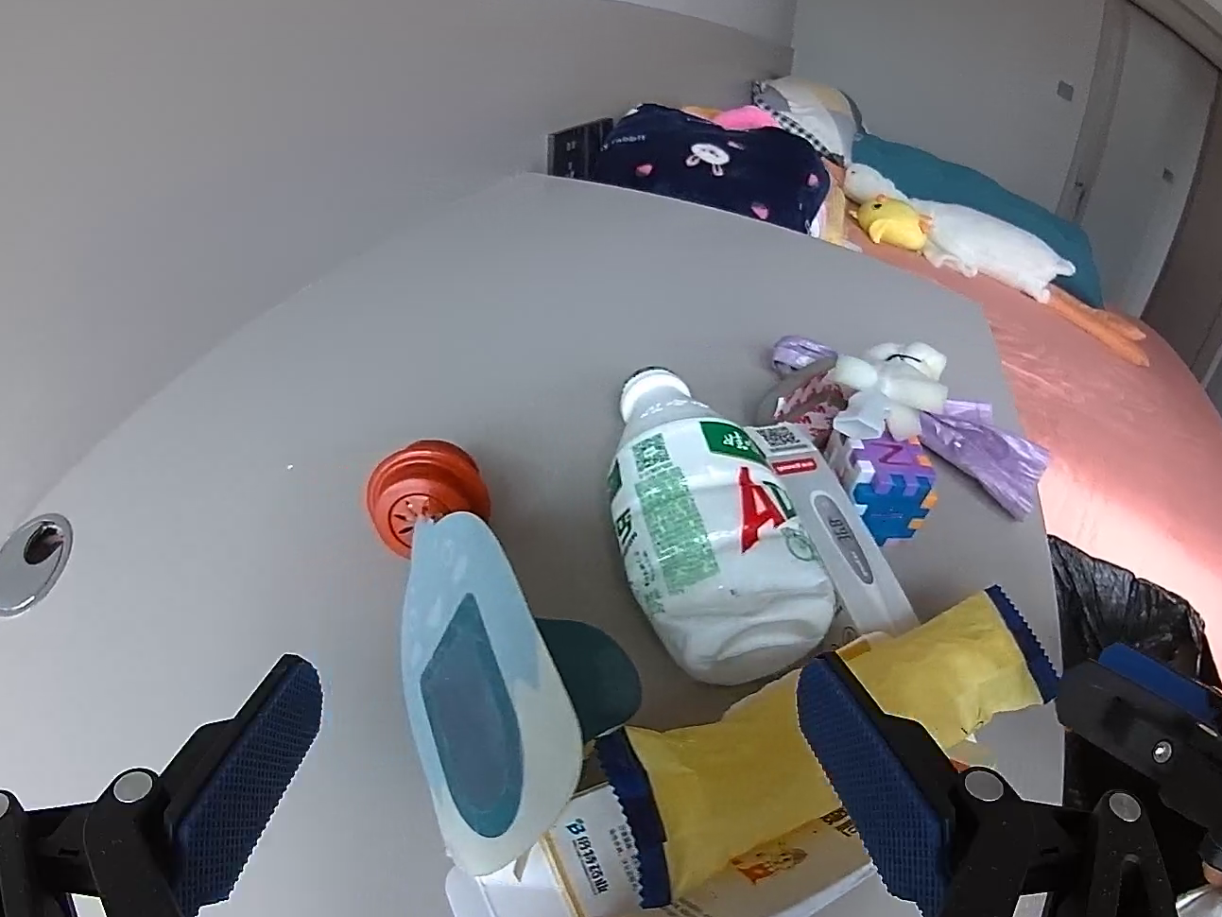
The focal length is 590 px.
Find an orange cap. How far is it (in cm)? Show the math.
Pixel: (423, 501)
Opposite edges: (370, 519), (479, 467)
Span in pixels = √((479 − 370)² + (519 − 467)²) = 121 px
True span ≈ 4.2 cm
Depth = focal length × true span / span in pixels = 590 × 4.2 / 121 = 20.5 cm
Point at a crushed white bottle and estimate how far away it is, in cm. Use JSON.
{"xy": [702, 534], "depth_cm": 18.7}
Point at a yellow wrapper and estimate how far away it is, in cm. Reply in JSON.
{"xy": [759, 775], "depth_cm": 12.5}
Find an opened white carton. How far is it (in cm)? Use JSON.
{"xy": [636, 912], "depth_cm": 11.8}
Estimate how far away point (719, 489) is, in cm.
19.6
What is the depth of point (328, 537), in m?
0.23
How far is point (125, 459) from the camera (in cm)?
25.0
